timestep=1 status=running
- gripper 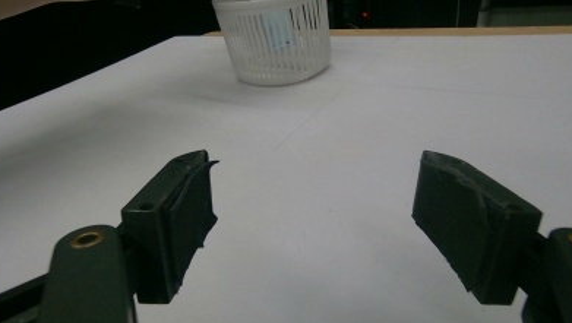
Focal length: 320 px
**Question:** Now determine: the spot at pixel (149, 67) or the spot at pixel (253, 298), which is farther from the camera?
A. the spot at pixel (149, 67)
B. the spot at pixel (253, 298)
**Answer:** A. the spot at pixel (149, 67)

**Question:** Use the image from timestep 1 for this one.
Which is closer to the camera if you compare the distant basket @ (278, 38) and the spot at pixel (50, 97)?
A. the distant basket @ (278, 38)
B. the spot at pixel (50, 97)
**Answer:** A. the distant basket @ (278, 38)

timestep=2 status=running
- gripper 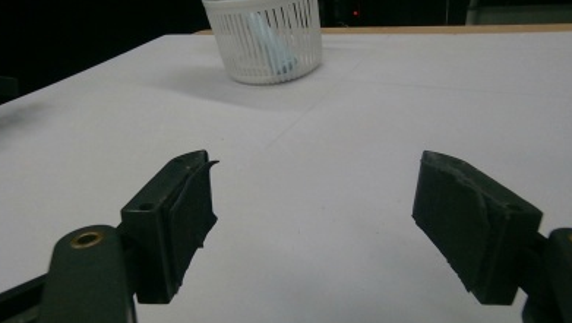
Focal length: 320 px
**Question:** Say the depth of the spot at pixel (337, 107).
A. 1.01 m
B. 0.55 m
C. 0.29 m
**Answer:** C. 0.29 m

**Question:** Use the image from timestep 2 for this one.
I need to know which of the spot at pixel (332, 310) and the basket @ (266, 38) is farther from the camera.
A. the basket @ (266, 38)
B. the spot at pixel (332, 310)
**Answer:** A. the basket @ (266, 38)

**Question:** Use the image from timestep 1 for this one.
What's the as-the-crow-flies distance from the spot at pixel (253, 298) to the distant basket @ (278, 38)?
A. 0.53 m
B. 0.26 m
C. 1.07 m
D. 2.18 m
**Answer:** B. 0.26 m

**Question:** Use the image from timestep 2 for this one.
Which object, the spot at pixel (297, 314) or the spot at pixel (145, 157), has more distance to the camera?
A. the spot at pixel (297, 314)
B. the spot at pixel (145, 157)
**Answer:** B. the spot at pixel (145, 157)

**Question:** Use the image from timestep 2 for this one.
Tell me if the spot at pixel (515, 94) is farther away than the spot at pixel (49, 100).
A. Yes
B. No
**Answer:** B. No

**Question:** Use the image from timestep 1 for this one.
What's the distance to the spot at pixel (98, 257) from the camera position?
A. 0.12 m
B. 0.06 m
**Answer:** B. 0.06 m

